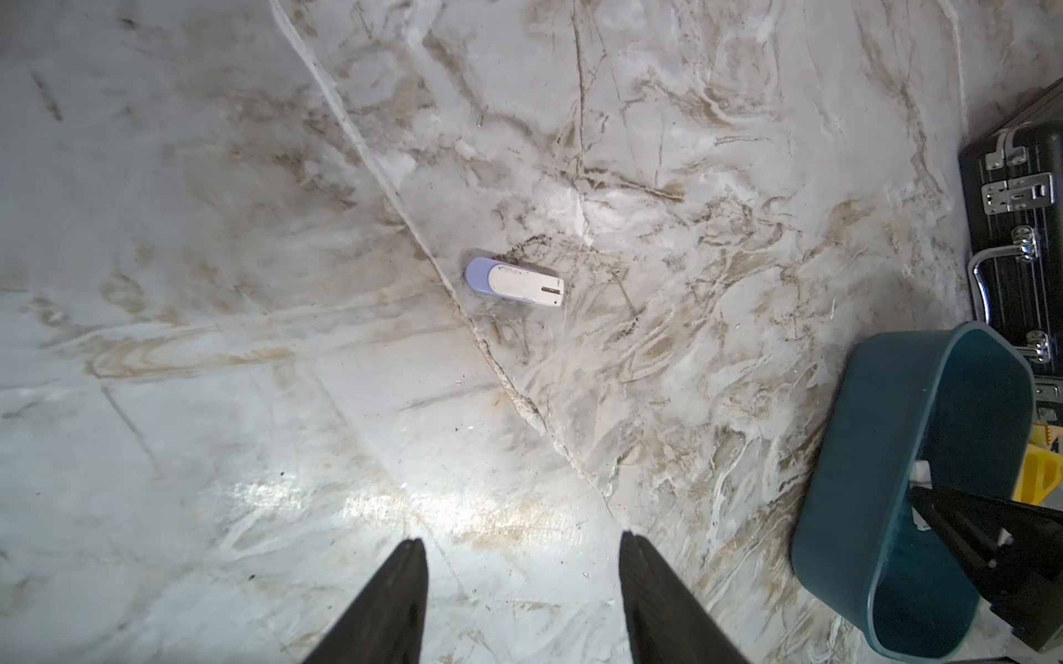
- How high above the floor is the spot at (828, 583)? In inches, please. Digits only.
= 1.5
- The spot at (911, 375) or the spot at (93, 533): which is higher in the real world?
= spot at (911, 375)
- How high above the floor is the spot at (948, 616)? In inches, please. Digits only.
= 2.1
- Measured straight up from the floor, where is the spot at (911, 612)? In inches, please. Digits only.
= 1.4
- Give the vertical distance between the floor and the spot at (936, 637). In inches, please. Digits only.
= 2.1
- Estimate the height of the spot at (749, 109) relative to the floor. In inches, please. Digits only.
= 0.0
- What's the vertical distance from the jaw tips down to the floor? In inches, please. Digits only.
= 4.9
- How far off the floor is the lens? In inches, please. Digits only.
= 8.2
